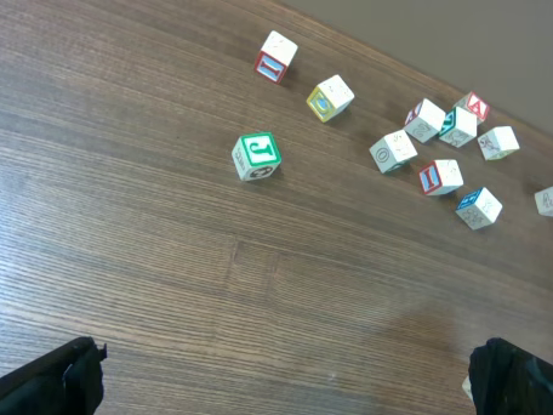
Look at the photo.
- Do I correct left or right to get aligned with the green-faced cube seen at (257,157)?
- Left
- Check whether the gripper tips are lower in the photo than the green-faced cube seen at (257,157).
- Yes
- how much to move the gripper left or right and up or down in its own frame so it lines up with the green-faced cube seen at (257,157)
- Left: 3.0 centimetres, down: 2.6 centimetres
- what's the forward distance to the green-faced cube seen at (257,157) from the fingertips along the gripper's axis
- ~24.8 centimetres
